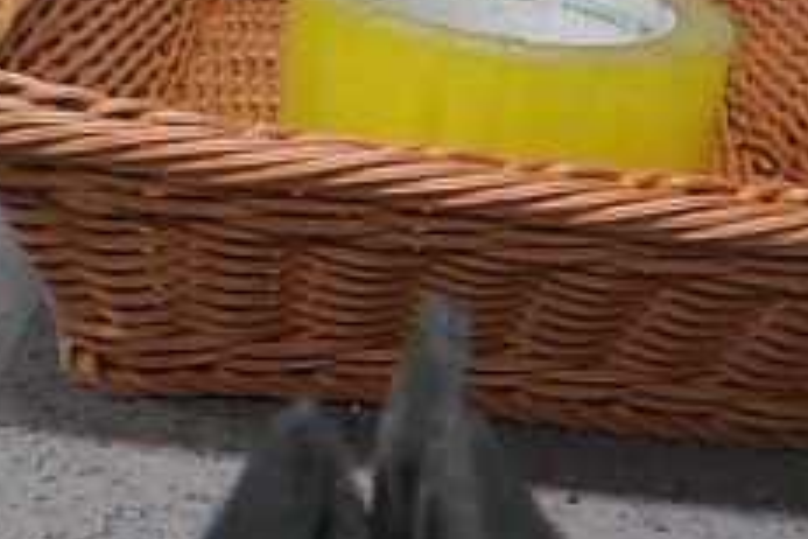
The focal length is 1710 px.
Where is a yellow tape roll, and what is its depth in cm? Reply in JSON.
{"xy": [417, 40], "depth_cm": 38.1}
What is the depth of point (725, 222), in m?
0.299
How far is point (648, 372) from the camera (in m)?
0.335
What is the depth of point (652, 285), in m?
0.313
